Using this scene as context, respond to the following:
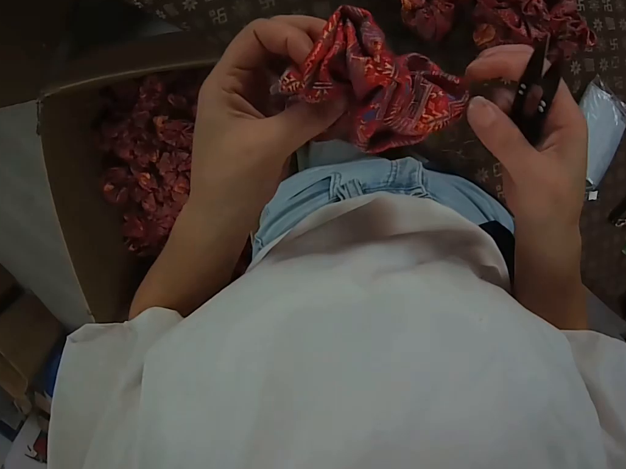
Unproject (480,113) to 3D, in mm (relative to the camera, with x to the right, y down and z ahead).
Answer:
(84, -61, 168)

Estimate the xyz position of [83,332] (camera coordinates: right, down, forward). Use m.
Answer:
(-0.190, 0.082, 0.259)

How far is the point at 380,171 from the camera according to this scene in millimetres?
382

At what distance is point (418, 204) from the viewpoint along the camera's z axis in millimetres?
293

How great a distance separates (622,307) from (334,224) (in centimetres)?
77.4

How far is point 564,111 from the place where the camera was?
0.529 ft

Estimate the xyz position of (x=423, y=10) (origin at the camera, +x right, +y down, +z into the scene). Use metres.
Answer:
(0.130, -0.273, 0.383)

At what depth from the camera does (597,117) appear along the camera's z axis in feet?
1.389

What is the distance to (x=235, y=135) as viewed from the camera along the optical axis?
177mm

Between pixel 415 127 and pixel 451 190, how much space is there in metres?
0.224

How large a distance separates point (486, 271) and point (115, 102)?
1.065 meters

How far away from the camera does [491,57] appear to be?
0.541ft

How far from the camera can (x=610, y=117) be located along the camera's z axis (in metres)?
0.421

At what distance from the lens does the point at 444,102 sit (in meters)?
0.169

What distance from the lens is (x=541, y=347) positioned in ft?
0.582

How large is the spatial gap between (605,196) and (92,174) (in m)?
1.228
